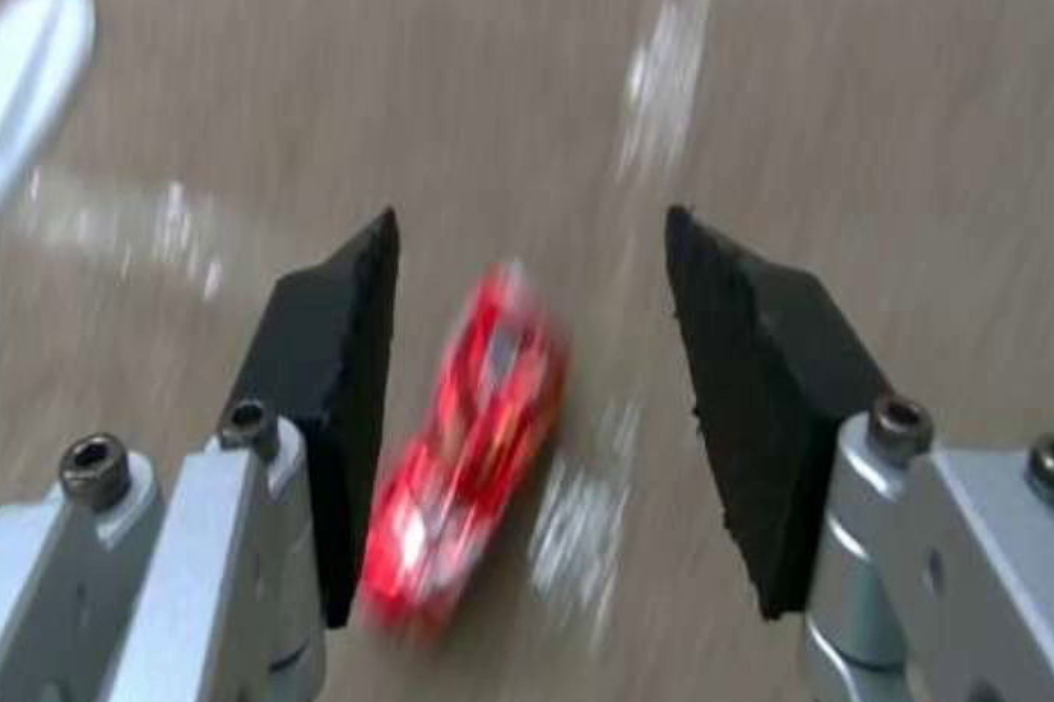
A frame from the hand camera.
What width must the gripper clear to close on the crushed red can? 2.3 inches
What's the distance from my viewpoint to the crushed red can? 15.1 inches
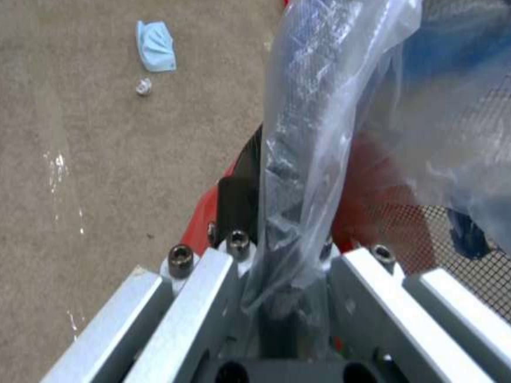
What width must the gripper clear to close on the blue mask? 3.2 inches
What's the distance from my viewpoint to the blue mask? 25.4 inches
